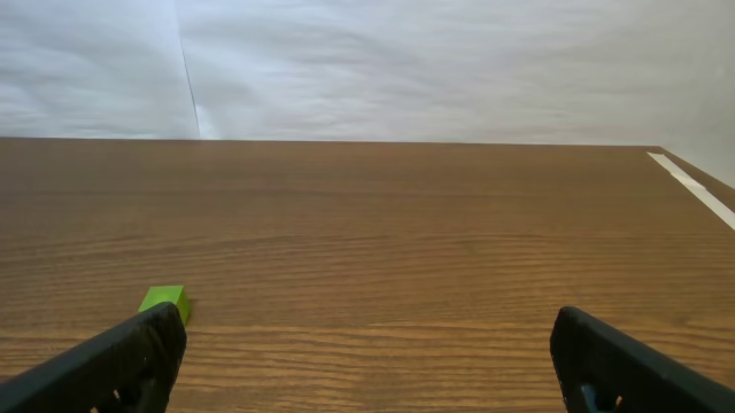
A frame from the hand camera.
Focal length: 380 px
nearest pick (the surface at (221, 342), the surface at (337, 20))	surface at (221, 342)
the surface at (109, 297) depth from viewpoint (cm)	33
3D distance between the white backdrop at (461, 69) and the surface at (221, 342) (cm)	51
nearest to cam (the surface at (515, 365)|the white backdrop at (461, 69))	surface at (515, 365)
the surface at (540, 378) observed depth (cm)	28
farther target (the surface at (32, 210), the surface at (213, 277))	surface at (32, 210)
